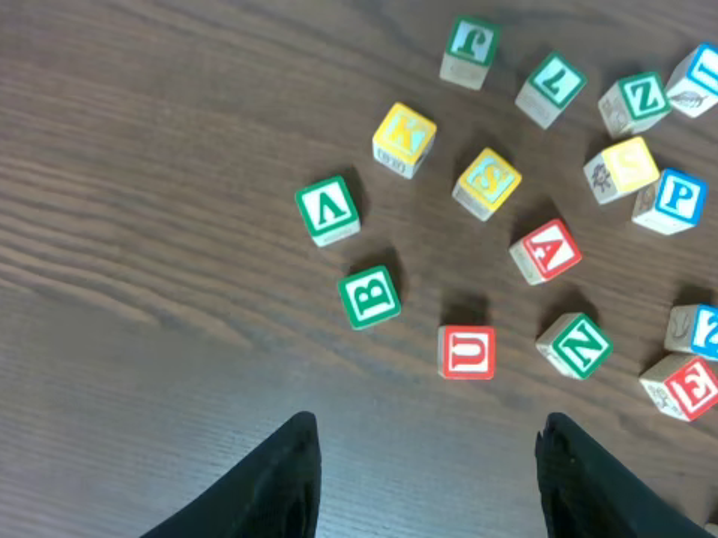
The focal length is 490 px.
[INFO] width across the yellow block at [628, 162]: 1.1 inches
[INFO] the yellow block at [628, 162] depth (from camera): 12.1 inches
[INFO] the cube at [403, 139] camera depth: 11.7 inches
